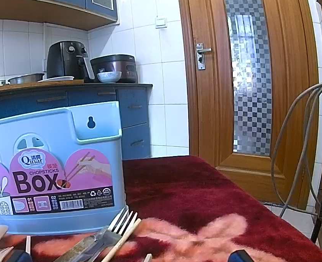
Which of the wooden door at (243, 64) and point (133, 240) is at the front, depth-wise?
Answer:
Looks like point (133, 240).
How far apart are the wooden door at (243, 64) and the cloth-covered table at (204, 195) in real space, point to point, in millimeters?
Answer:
Roughly 1316 mm in a straight line.
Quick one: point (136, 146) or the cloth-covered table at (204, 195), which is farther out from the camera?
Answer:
point (136, 146)
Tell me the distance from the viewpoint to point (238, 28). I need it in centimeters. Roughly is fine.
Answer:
The camera is 141 cm from point (238, 28).
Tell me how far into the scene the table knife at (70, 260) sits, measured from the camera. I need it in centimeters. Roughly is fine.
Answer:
The depth is 17 cm.
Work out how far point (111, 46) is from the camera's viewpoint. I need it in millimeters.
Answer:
It's about 1788 mm away.
